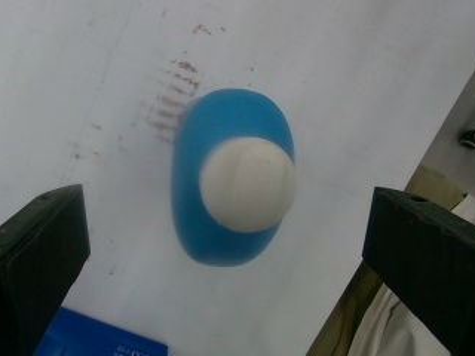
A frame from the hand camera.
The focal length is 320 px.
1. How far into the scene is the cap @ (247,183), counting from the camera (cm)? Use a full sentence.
In camera coordinates, the cap @ (247,183) has a depth of 10.0 cm.
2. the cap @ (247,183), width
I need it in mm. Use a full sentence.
The cap @ (247,183) is approximately 31 mm in width.
